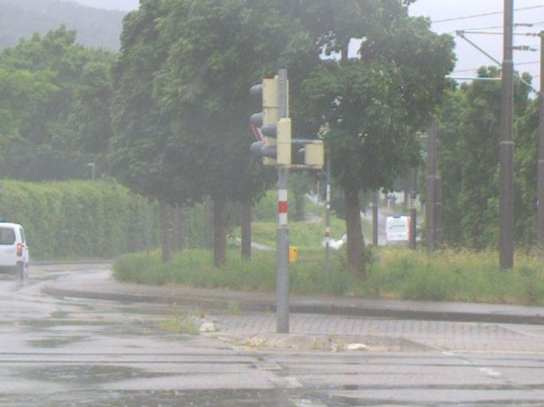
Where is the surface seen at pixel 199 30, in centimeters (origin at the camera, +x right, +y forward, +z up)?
(-145, 5540, 346)

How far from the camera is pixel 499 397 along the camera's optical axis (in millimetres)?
22765

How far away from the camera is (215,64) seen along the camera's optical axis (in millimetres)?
52949

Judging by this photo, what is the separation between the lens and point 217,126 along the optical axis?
179ft

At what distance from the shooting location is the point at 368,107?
53038 millimetres

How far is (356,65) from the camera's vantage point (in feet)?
173

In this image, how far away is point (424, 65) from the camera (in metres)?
54.8

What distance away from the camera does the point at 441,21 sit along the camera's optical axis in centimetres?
5556

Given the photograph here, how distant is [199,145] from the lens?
208ft

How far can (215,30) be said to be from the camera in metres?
52.9
